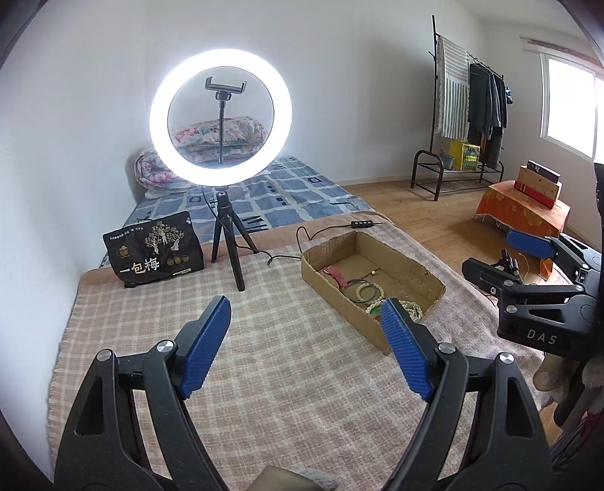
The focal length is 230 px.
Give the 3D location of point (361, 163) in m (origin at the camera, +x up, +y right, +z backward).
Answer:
(0.655, 0.504, -1.917)

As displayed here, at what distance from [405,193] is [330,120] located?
868mm

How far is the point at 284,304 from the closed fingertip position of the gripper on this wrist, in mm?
317

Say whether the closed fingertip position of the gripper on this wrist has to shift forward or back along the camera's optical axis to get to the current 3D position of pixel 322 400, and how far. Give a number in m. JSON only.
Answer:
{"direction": "forward", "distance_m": 0.139}

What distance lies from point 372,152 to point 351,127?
12.50 inches

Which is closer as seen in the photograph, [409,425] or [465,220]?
[409,425]

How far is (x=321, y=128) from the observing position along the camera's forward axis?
164.7 centimetres

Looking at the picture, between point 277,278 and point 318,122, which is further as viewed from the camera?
point 318,122

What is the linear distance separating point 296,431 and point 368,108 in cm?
204.5

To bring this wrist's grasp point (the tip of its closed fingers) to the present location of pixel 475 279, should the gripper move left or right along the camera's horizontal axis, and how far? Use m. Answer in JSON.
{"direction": "right", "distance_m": 0.126}

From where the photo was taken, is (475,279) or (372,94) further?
(372,94)

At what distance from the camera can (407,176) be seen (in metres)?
2.156

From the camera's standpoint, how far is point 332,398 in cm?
27.0

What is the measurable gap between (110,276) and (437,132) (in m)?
2.231

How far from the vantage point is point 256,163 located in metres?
0.416

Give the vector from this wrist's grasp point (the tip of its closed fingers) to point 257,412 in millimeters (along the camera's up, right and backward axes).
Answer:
(-205, -63, -121)

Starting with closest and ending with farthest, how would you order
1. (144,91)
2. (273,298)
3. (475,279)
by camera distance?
(475,279) < (273,298) < (144,91)

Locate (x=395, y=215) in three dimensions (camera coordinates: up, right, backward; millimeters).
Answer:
(161, 630, -1495)

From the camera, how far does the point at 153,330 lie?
35.7 centimetres

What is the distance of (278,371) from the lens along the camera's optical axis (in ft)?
1.025

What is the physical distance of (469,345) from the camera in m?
0.310

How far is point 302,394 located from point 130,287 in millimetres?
472

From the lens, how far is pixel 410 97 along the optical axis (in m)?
1.719

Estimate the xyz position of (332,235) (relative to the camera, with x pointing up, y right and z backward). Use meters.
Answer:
(0.008, 0.081, -0.640)

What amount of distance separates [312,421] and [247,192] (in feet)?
3.053

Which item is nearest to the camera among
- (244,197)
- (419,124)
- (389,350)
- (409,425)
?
(409,425)

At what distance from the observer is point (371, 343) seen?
348 millimetres
